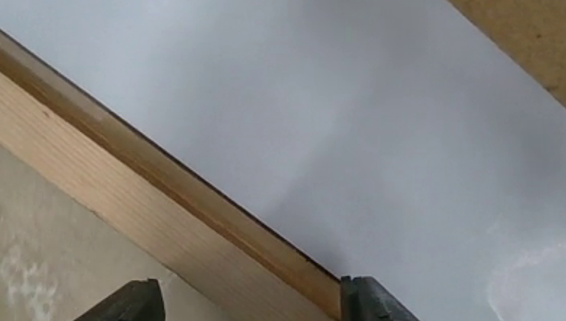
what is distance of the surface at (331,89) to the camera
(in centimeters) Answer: about 15.9 cm
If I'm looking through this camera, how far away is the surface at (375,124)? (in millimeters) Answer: about 160 mm
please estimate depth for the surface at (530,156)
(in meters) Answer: about 0.159 m
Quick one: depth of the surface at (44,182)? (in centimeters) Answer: about 17.1 cm
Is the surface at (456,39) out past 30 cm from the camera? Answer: nope
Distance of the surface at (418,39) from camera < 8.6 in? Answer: yep
